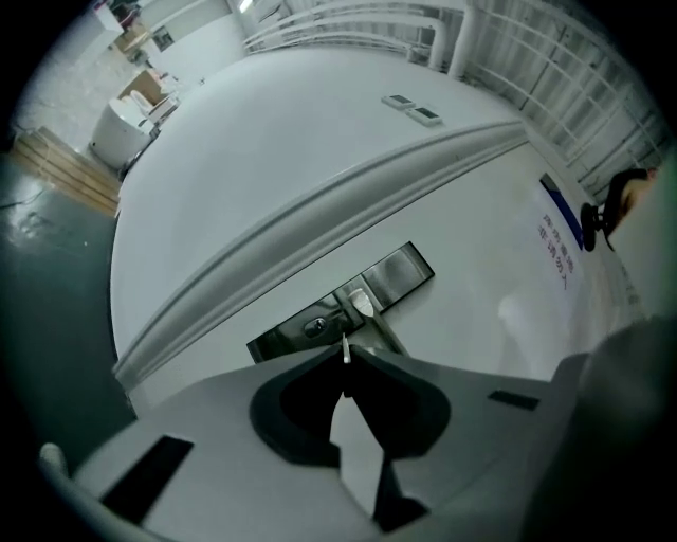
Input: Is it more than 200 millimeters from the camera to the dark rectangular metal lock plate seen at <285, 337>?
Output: yes
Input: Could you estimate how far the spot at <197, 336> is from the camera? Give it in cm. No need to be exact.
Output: 26
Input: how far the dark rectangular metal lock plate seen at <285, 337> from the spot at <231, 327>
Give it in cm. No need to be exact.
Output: 12
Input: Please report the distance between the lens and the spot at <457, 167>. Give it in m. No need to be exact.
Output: 0.28
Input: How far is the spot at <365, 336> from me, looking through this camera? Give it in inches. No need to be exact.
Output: 9
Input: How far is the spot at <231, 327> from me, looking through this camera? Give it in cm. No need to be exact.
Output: 26
